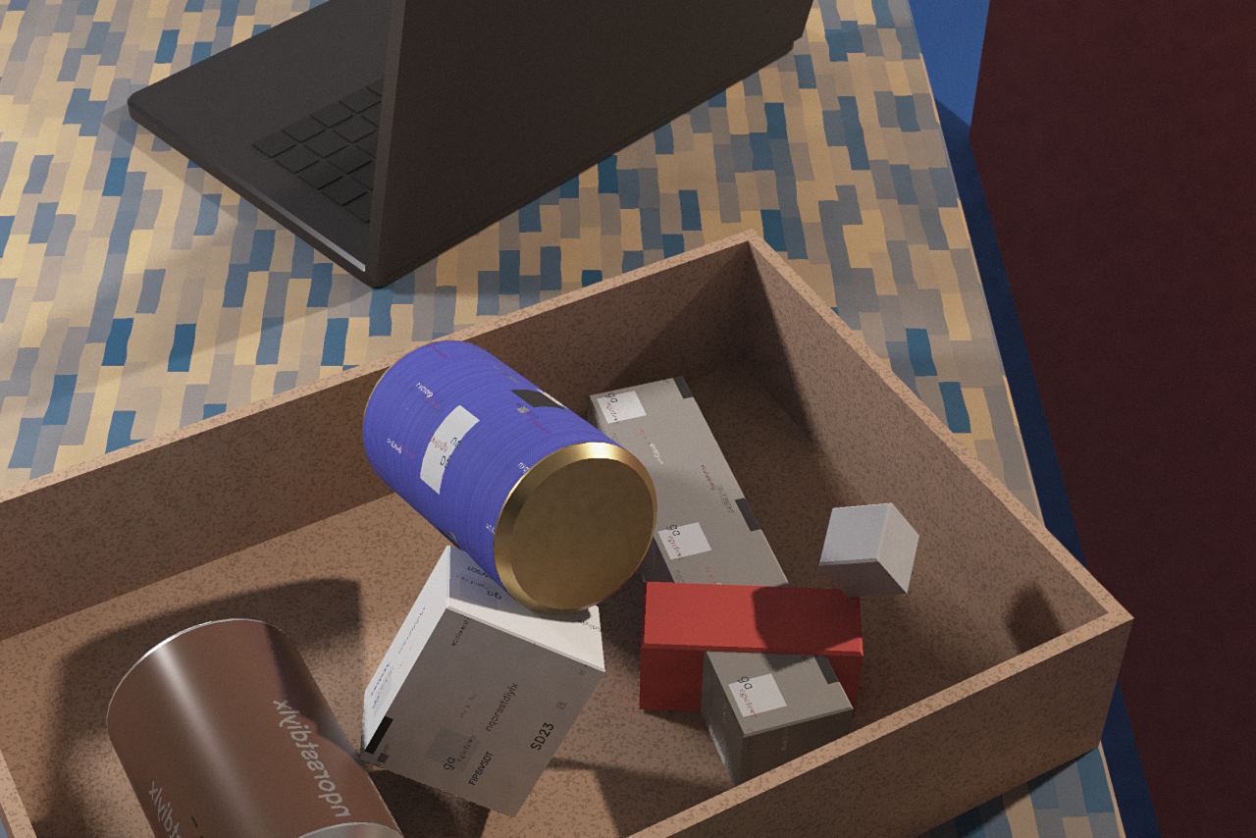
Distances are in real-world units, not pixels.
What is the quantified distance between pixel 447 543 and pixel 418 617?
129mm

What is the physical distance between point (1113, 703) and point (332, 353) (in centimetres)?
124.2

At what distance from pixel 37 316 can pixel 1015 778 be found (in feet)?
1.662

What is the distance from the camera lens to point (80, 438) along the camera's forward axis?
0.892 metres

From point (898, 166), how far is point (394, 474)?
1.307ft

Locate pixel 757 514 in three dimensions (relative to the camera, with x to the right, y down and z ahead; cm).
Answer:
(5.5, 4.1, 85.7)

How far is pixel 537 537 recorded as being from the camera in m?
0.693

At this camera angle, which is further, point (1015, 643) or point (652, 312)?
point (652, 312)

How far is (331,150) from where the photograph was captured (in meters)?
1.030

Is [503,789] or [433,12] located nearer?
[503,789]

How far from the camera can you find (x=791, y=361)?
88.1cm

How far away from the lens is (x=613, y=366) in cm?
88.5

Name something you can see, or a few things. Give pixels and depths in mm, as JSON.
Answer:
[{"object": "box", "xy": [479, 688], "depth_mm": 700}, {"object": "block", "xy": [869, 550], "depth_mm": 744}]

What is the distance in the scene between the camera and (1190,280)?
68.34 inches

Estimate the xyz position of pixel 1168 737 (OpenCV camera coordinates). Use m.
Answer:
(0.494, 0.291, 1.827)

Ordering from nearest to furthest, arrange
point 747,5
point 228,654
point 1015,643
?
point 228,654
point 1015,643
point 747,5

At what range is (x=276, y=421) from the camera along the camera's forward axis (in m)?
0.804

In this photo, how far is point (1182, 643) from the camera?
177.7cm
